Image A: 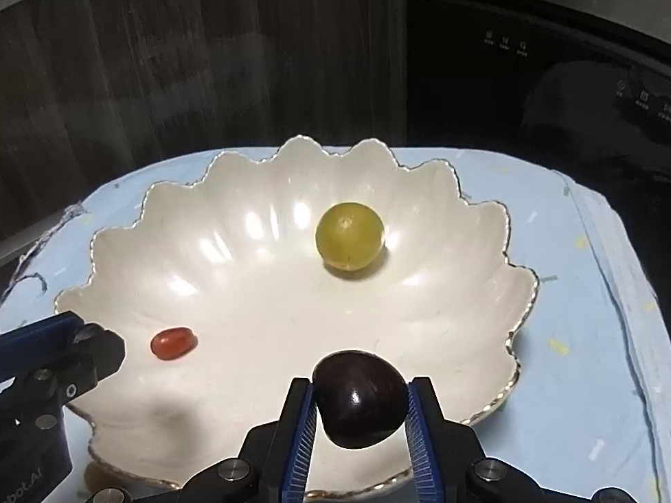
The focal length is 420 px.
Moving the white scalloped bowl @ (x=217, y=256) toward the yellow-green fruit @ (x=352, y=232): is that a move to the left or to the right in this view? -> Right.
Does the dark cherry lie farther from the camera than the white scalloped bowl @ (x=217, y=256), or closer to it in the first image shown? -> Closer.
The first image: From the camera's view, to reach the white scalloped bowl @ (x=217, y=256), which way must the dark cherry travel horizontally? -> Left.
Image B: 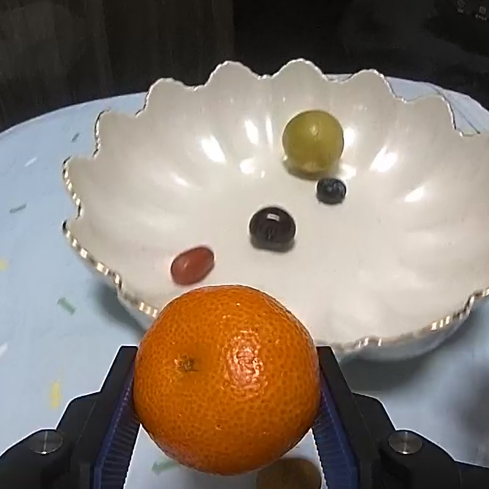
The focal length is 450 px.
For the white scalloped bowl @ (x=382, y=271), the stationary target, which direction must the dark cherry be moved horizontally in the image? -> Right.
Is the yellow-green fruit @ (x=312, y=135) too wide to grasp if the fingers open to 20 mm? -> Yes.
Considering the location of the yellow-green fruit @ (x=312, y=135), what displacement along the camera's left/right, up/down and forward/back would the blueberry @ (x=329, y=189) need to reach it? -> Left: 10 mm, then up: 41 mm, then forward: 6 mm.
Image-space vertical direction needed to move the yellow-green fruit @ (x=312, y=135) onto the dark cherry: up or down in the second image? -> Down.
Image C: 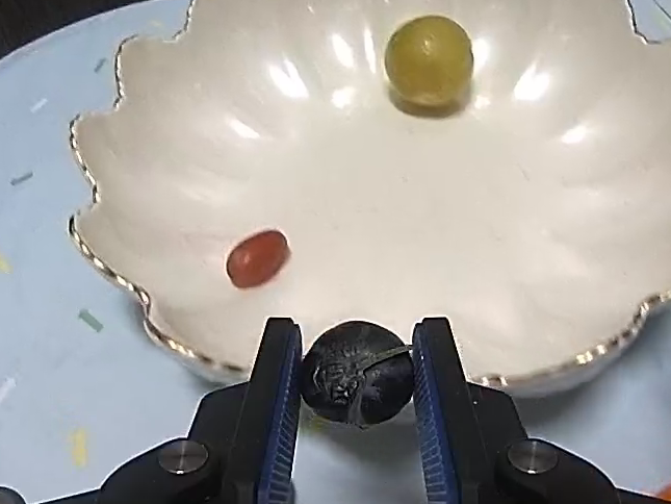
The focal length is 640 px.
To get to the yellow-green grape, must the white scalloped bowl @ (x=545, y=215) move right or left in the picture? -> Left.
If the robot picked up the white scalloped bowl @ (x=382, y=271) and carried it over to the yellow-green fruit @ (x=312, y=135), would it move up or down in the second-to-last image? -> Up.
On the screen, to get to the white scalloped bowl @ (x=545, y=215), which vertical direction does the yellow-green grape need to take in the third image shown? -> Down.
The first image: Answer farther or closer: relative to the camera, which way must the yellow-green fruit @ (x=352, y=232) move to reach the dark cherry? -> Closer.
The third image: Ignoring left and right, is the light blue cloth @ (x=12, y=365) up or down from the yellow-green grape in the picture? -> Down.
